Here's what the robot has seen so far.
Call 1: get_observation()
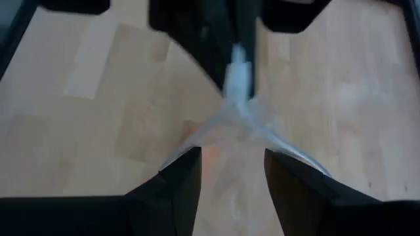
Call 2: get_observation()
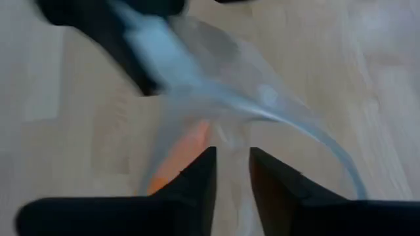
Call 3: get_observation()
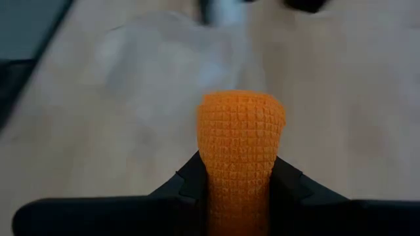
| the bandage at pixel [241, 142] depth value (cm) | 7.6 |
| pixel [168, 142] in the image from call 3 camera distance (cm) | 24.5 |
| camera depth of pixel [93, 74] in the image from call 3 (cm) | 30.2 |
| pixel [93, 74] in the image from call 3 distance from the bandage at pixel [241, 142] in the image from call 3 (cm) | 29.7 |
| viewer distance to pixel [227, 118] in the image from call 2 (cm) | 25.0 |
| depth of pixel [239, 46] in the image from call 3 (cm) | 29.8 |
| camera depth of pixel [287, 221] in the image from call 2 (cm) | 6.3 |
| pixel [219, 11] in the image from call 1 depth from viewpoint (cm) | 9.3 |
